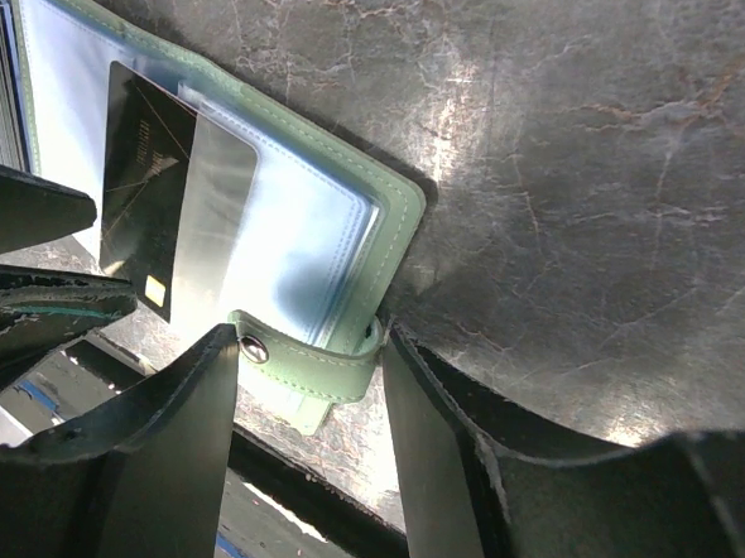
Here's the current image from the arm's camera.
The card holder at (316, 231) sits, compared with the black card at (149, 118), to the right in the photo.
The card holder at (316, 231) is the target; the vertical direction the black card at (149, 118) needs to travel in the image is down.
